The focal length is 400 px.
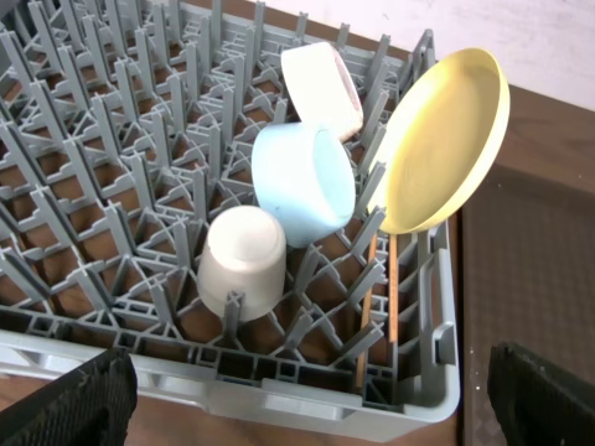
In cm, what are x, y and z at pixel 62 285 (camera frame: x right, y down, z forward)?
(-20.1, 5.4, 34.8)

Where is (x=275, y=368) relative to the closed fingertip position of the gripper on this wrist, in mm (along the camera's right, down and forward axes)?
(-20, 90, 248)

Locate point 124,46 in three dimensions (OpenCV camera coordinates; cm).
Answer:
(-21.6, -22.1, 50.6)

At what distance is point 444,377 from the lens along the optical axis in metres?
0.281

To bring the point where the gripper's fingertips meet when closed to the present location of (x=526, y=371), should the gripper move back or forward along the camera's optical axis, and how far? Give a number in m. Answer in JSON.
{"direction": "back", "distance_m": 0.019}

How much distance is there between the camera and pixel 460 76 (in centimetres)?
38.2

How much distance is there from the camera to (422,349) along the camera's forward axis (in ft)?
1.063

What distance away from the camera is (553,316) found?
0.434 meters

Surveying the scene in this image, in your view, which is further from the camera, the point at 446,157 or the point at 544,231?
the point at 544,231

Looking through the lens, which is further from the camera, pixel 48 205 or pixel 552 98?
pixel 552 98

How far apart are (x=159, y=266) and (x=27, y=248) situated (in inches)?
4.78

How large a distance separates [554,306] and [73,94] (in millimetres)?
577

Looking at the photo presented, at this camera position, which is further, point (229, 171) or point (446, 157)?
point (229, 171)

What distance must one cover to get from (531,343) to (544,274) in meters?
0.095

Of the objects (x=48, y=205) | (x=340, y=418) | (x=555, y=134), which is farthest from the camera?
(x=555, y=134)

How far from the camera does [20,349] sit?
0.263m

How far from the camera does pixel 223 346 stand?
349 millimetres

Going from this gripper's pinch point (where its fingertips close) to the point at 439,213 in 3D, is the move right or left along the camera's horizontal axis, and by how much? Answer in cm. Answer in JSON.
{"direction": "right", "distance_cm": 11.4}

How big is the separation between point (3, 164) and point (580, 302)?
2.085ft

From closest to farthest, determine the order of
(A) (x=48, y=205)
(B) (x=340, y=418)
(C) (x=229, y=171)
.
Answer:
(B) (x=340, y=418)
(A) (x=48, y=205)
(C) (x=229, y=171)

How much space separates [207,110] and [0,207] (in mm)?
231

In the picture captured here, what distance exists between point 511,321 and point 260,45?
1.500ft

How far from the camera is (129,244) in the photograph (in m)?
0.353

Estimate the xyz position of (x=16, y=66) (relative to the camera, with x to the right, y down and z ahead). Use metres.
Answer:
(-0.280, -0.157, 0.405)

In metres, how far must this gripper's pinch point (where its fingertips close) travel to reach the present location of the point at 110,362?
0.043

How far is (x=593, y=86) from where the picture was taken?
63.1 cm

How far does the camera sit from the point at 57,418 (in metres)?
0.072
